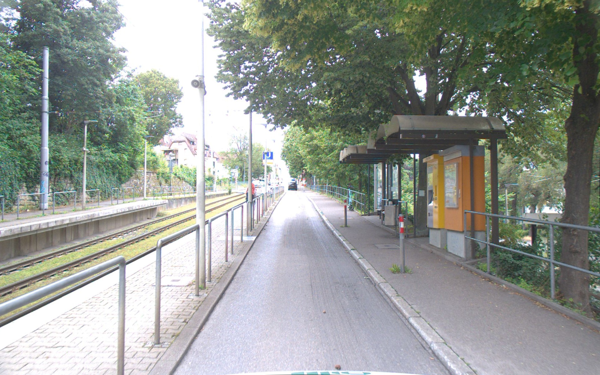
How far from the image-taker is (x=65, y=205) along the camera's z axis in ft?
90.5

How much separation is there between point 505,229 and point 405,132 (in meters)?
2.55

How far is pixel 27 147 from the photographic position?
2474 cm

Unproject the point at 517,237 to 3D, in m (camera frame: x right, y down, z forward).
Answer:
(3.94, 0.93, 9.33)

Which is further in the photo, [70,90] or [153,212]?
[153,212]

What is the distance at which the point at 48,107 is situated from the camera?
1043 inches

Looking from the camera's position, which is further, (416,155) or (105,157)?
(105,157)

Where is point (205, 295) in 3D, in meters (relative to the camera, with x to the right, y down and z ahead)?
(-1.32, 1.40, 6.66)

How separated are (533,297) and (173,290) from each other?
475 cm

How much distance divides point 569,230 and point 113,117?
32905 millimetres

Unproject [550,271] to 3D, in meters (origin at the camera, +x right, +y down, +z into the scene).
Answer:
(3.76, 1.27, 7.74)

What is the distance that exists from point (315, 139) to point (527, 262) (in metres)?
31.6

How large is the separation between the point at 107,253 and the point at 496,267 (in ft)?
46.2

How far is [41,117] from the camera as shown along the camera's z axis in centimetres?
2705

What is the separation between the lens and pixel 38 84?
27361mm

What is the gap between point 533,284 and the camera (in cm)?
737

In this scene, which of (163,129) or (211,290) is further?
(163,129)

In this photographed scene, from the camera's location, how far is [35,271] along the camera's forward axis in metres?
15.1

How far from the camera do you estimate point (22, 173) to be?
23120 mm

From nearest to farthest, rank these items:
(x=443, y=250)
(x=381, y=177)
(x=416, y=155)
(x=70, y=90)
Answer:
(x=443, y=250)
(x=416, y=155)
(x=381, y=177)
(x=70, y=90)

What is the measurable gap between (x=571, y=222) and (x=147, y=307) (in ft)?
18.6

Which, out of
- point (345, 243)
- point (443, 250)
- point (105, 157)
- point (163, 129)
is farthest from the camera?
point (163, 129)

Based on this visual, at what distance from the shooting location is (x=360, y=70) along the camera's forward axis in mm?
13939
